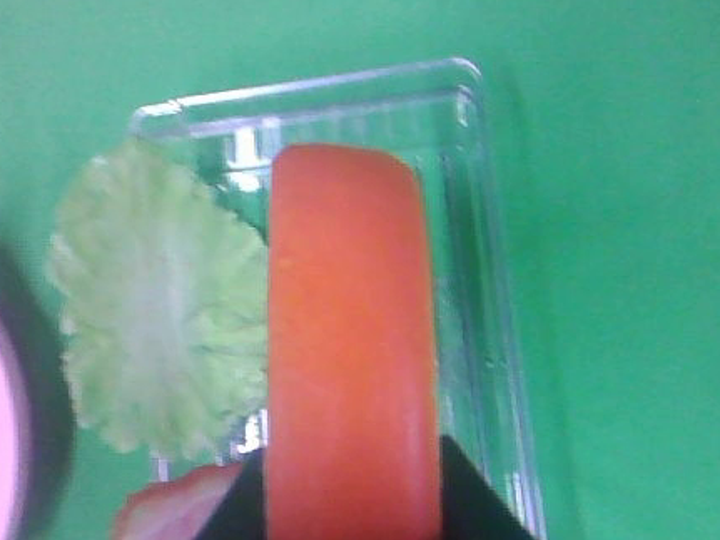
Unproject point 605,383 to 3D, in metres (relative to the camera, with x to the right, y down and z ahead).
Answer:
(0.092, 0.043, 0.318)

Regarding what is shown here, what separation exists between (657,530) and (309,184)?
263mm

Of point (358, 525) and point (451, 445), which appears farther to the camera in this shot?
point (451, 445)

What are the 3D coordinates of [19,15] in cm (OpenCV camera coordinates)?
(-15.0, -11.1, 36.8)

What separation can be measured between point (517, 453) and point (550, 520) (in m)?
0.027

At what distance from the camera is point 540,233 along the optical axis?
32.7 cm

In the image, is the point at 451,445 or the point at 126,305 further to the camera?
the point at 126,305

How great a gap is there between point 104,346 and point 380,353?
8.00 inches

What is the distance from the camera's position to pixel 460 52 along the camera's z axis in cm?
33.7

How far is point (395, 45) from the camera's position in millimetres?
341

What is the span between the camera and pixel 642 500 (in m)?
0.312

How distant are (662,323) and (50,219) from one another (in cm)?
25.3

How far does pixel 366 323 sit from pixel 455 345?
0.241m

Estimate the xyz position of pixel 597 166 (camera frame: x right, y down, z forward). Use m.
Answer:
(0.091, -0.040, 0.325)

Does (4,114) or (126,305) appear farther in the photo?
(4,114)

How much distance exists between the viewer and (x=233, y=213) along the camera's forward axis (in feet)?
1.135

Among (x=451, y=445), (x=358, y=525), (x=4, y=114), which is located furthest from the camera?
(x=4, y=114)

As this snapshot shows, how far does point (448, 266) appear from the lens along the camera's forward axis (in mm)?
330

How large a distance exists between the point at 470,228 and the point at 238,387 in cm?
11.1

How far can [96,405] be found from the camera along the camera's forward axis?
0.268 metres

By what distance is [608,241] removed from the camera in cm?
32.2

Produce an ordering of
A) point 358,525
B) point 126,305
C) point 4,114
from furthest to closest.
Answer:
point 4,114
point 126,305
point 358,525

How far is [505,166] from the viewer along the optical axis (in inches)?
13.03
